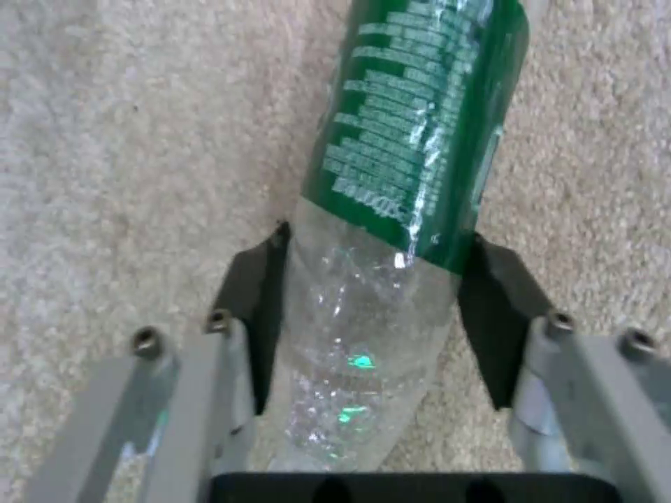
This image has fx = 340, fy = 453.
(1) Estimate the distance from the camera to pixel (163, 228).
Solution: Looks like 139 mm.
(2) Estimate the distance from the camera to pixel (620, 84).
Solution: Looks like 139 mm.
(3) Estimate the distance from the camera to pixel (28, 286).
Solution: Looks like 139 mm.
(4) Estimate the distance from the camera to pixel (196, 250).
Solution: Looks like 140 mm.
